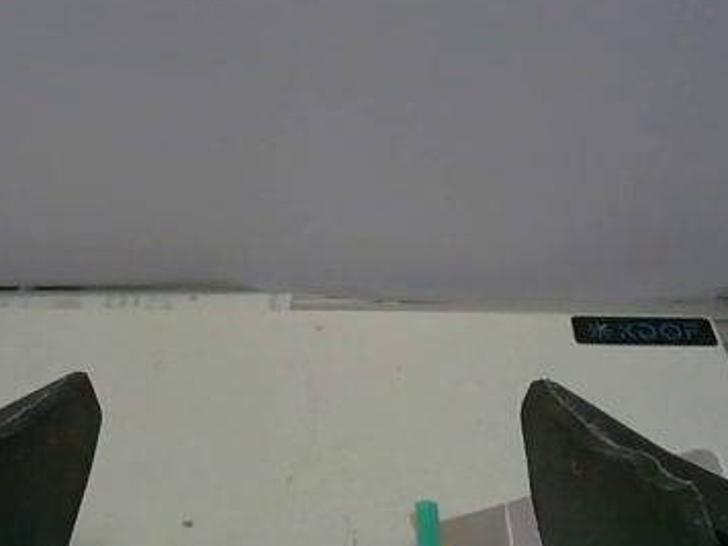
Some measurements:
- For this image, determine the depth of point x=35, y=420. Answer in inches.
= 4.7
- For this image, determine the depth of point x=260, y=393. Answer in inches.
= 24.0
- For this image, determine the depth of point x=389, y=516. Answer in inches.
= 20.4
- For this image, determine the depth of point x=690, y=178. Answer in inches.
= 24.9
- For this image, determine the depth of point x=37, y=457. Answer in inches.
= 4.7
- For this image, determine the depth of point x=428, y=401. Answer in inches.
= 23.5
